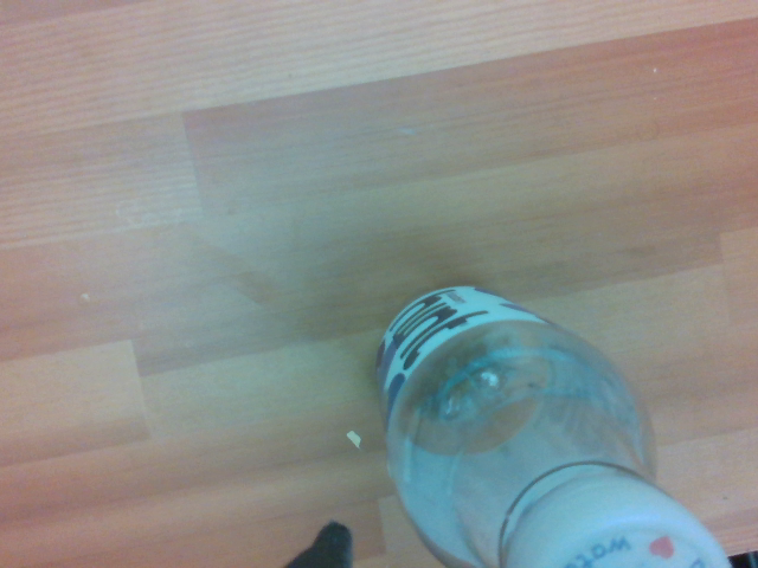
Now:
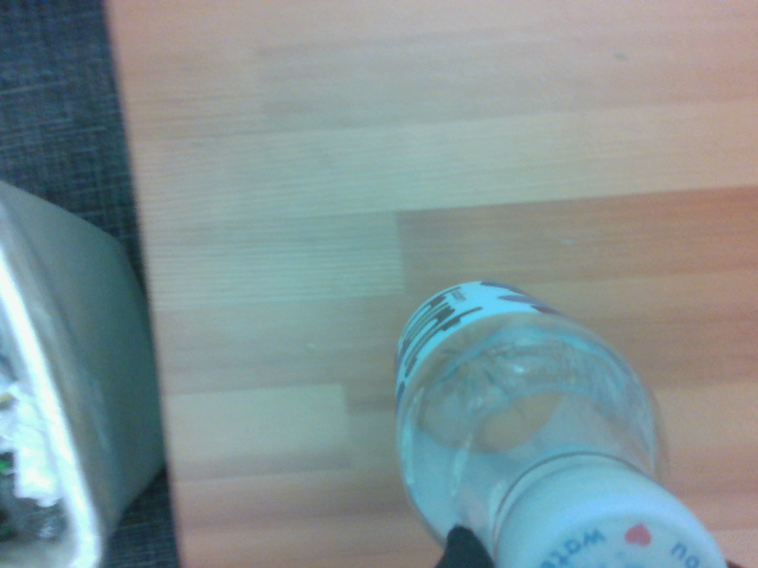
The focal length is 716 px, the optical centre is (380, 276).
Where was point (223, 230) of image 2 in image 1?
out of view
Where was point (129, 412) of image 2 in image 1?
out of view
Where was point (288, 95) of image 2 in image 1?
out of view
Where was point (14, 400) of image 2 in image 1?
out of view
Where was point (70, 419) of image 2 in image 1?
out of view
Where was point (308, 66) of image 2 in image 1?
out of view
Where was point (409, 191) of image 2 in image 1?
[195, 82]
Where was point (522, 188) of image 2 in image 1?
[345, 71]
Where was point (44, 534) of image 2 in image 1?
out of view
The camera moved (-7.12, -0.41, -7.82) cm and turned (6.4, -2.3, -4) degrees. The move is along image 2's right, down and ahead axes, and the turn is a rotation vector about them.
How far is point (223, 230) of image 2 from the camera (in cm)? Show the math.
Match in image 1: out of view, so can't triangulate
Estimated depth: about 36.8 cm
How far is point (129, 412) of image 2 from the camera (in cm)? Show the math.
Match in image 1: out of view, so can't triangulate
Estimated depth: about 61.4 cm
